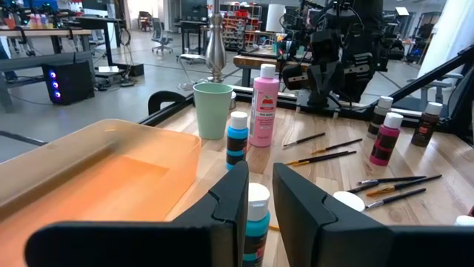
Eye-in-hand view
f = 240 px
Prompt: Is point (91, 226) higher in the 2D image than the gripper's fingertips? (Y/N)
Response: N

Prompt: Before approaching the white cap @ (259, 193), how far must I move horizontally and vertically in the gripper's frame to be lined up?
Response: right 0.7 cm, down 5.7 cm

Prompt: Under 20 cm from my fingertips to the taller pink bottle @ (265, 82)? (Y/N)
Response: N

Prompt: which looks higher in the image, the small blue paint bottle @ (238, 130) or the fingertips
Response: the small blue paint bottle @ (238, 130)

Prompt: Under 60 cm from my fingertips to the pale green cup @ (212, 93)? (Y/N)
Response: Y

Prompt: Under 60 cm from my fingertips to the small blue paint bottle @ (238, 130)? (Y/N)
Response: Y

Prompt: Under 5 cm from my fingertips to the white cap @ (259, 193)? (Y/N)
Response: N

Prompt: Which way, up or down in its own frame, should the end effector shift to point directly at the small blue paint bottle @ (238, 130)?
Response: down

